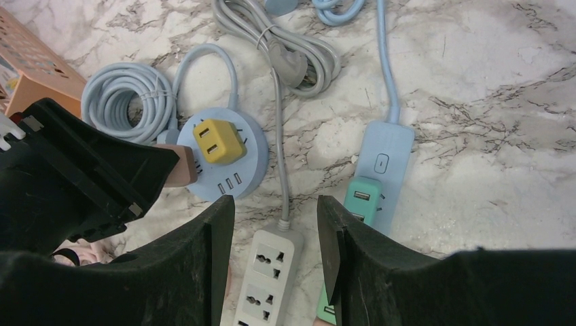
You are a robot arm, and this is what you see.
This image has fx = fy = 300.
<question>Which is nearer to bumping into the top border of the picture: the plug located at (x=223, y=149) or the white power strip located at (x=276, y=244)?
A) the plug B) the white power strip</question>
<answer>A</answer>
<question>If a level laser beam moves upward across the image from its bottom, which of the white power strip or the plug does it cross first?
A) the plug B) the white power strip</question>
<answer>B</answer>
<question>Is 'go right' good advice for getting the gripper to the plug, judging by the camera view?
A) yes B) no</question>
<answer>B</answer>
